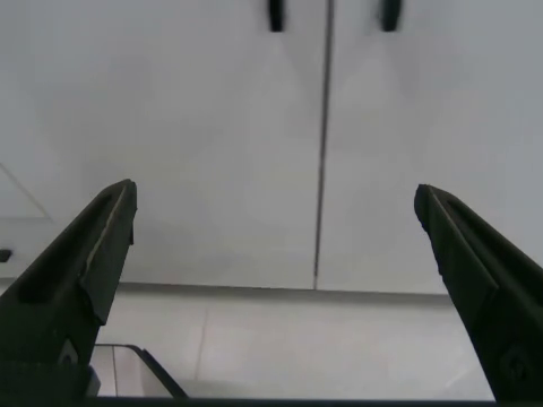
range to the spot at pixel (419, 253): 48.1 cm.
